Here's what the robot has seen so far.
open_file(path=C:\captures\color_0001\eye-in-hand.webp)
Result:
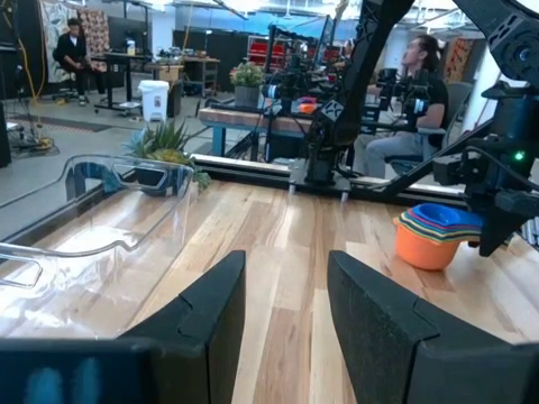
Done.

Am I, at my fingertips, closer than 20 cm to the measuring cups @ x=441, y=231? no
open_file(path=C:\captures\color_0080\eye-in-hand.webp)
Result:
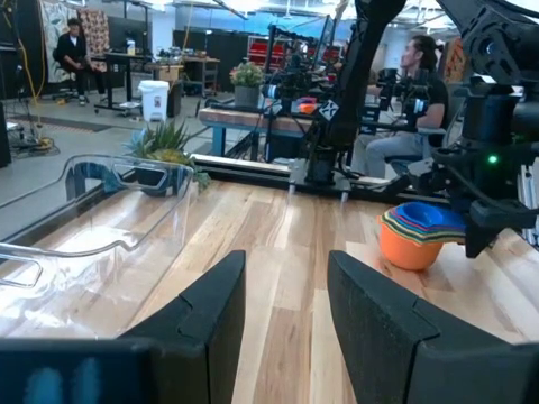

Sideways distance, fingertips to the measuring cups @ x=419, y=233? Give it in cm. right: 19.4
